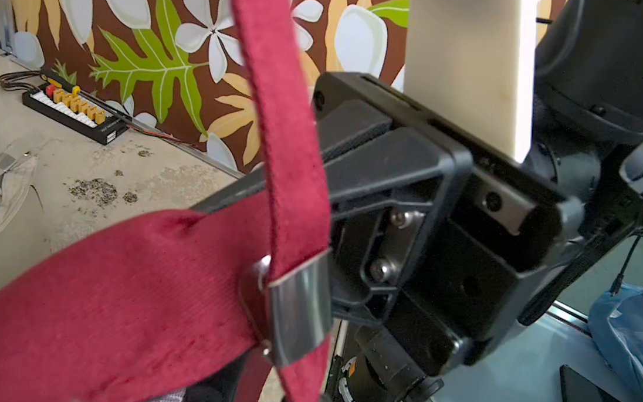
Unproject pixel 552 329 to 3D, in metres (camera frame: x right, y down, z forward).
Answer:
(0.401, 0.209, 0.702)

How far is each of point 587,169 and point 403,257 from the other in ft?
0.406

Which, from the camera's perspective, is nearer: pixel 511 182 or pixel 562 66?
pixel 511 182

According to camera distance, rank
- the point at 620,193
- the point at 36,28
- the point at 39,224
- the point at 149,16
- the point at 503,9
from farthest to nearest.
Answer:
the point at 36,28 → the point at 149,16 → the point at 39,224 → the point at 620,193 → the point at 503,9

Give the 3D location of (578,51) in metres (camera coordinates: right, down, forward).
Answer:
(0.101, -0.055, 0.159)

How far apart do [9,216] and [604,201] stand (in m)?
0.529

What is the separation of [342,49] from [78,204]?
16.02 inches

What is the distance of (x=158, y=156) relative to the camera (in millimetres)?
616

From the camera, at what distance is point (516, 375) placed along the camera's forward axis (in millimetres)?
591

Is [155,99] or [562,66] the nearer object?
[562,66]

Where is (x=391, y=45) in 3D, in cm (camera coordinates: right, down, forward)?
(9.5, -20.2, 54.8)

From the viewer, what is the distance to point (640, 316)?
0.721 m

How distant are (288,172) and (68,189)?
1.779 ft

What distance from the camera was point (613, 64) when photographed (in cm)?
15.3

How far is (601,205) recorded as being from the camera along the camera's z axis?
213 millimetres

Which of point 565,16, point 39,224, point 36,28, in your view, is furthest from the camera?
point 36,28

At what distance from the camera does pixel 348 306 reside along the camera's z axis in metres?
0.136

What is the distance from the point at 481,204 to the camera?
0.128 metres

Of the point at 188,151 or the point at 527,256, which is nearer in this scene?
the point at 527,256

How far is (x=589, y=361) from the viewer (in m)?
0.677

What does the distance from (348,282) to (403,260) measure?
0.020 meters

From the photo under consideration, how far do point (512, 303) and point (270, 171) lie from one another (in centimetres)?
9.3

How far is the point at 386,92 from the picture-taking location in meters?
0.157
